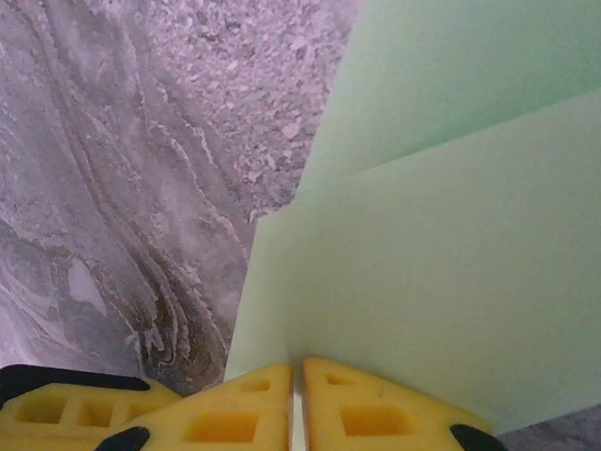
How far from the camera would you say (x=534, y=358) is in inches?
2.50

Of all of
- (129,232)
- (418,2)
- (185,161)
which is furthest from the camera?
(129,232)

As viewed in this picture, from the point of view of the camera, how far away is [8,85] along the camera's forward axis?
135mm

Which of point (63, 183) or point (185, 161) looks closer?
point (185, 161)

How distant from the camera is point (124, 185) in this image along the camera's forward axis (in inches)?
4.49

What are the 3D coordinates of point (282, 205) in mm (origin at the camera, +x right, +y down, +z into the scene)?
(-4, -4, 86)

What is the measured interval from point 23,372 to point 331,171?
0.10m

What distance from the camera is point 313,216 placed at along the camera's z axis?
80 mm

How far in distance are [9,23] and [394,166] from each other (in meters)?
0.13

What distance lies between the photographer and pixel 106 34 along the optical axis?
0.10 metres

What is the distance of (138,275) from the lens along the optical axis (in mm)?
122

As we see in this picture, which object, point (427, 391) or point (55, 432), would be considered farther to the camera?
point (55, 432)

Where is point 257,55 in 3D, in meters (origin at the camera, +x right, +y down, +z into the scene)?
(-0.008, -0.032, 0.079)

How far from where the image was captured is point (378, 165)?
0.07m

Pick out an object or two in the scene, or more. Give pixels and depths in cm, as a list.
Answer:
- green paper (458, 284): 6.6 cm

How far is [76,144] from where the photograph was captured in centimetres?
12.2

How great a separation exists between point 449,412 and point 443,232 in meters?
0.03

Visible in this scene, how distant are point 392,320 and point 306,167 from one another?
1.24 inches
